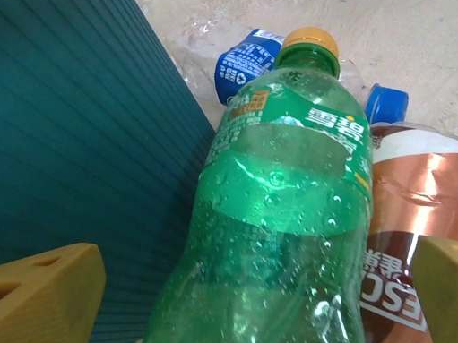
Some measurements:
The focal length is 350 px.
Question: A cursor meant for the brown-orange bottle at [421, 210] was placed on the green bottle at [282, 210] by mistake. Which direction, as seen in this photo, corrects it: left or right?
Answer: right

Question: If this photo were rotated 180 degrees, would the brown-orange bottle at [421, 210] end up to the right or left of the green bottle at [282, 210]?
Answer: left

